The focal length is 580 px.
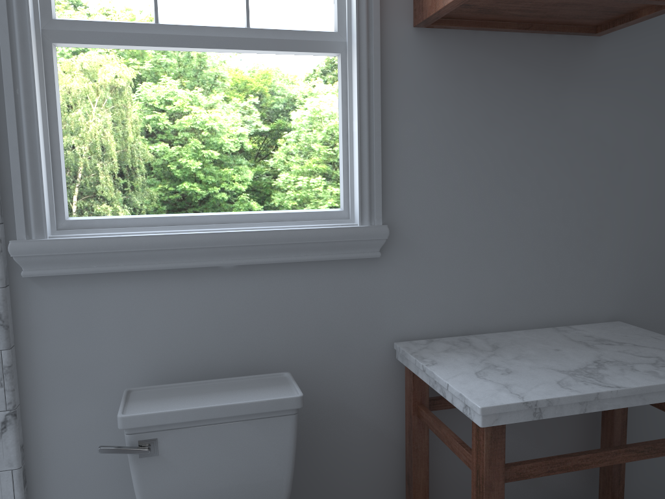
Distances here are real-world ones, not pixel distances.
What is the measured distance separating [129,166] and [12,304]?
1251cm

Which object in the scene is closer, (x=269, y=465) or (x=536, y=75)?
(x=269, y=465)

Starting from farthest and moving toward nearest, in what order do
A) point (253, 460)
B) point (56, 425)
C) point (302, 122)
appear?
1. point (302, 122)
2. point (56, 425)
3. point (253, 460)

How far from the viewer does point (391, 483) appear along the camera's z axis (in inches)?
72.8

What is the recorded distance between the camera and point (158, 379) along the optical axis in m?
1.63

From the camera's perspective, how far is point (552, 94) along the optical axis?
1840mm

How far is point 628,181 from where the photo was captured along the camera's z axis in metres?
1.95

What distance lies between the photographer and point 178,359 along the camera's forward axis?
5.36 feet

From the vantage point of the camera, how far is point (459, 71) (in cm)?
175

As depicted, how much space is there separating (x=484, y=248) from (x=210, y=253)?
862mm

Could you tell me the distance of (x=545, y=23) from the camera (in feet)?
5.76

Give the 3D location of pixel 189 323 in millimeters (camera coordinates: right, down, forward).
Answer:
(-405, 210, 1630)

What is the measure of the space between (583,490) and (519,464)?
0.89 meters

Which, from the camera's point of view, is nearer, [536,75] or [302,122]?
[536,75]

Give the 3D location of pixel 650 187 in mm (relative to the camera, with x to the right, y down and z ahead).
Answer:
(1089, -213, 1973)

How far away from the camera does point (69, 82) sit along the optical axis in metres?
12.9

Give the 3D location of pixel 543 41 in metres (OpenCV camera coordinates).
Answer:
(0.66, -0.65, 1.81)

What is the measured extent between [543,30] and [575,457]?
124 centimetres

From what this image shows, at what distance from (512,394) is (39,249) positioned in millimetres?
1217

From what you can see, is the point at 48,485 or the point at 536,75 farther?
the point at 536,75

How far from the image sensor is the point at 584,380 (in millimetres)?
1420

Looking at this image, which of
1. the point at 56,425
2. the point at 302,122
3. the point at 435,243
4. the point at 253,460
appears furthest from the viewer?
the point at 302,122

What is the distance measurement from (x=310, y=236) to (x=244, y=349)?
1.26 ft
